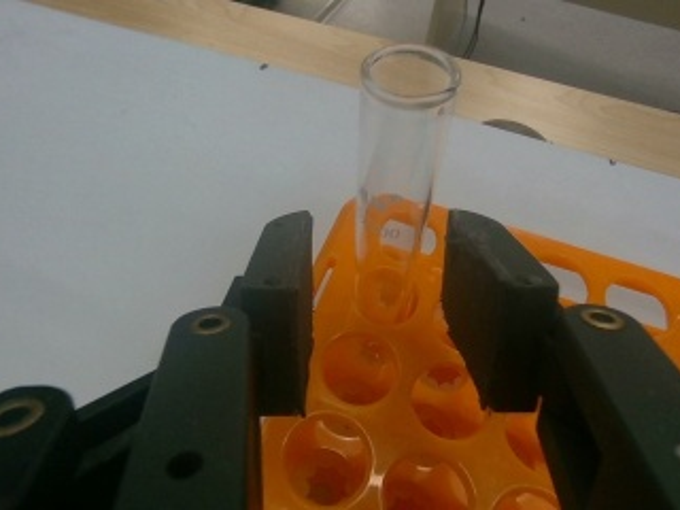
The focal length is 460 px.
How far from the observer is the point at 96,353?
0.523 feet

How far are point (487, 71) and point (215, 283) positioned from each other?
0.255 metres

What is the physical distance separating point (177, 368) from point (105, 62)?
26.3cm

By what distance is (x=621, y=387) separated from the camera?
2.28 inches

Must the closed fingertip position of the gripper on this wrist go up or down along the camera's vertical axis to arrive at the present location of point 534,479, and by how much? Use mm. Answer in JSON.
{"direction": "down", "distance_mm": 42}

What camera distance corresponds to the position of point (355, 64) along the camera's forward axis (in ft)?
1.045

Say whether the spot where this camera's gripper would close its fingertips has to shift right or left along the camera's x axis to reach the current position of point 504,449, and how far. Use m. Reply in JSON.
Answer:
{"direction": "right", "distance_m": 0.026}

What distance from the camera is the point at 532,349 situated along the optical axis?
76 mm

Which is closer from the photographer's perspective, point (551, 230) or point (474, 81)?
point (551, 230)

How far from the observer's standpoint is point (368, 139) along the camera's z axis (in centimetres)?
7.6

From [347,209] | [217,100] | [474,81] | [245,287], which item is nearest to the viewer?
[245,287]

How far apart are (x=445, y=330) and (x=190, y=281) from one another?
10.5cm

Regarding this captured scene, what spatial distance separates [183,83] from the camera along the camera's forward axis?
0.845 feet

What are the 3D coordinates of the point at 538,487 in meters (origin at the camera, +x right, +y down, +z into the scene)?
(0.042, 0.050, 0.097)

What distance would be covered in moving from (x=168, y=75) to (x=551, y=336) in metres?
0.255

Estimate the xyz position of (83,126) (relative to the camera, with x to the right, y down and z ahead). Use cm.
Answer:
(-12.7, -6.4, 23.0)

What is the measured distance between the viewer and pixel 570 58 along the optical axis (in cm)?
167.8

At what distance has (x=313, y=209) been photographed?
0.677ft

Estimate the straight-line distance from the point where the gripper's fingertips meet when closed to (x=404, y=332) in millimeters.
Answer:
16

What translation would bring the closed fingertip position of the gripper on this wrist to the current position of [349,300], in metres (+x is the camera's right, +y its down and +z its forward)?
(-0.008, 0.006, 0.010)

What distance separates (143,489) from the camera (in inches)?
1.82

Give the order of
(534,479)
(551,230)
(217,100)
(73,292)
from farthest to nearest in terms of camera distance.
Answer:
(217,100), (551,230), (73,292), (534,479)

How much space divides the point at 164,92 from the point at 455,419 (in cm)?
22.7

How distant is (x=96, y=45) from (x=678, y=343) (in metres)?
0.318

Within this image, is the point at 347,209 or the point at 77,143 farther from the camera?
the point at 77,143

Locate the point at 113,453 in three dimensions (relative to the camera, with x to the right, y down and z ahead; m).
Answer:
(-0.031, 0.027, 0.063)

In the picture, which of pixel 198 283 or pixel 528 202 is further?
pixel 528 202
